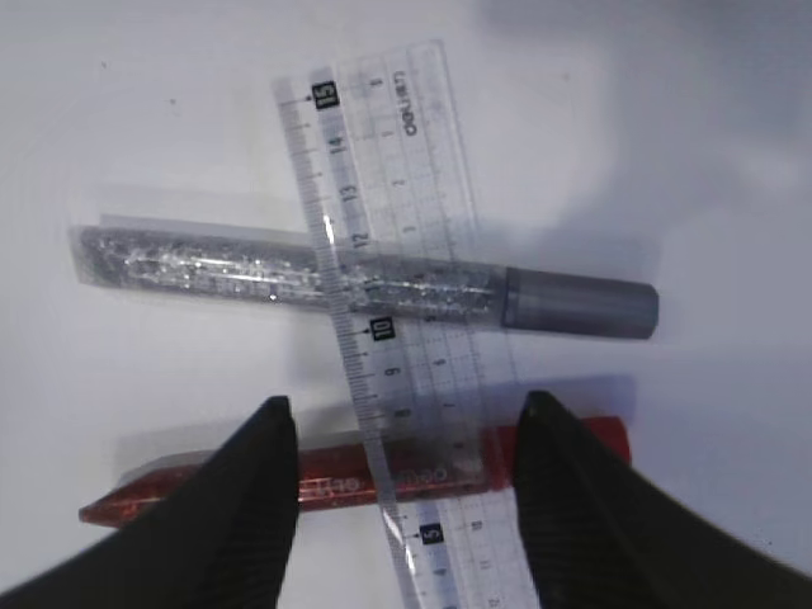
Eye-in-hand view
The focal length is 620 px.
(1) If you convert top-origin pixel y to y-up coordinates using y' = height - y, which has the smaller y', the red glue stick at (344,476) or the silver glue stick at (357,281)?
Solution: the red glue stick
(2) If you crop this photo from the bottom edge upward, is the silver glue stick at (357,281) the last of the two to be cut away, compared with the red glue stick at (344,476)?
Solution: yes
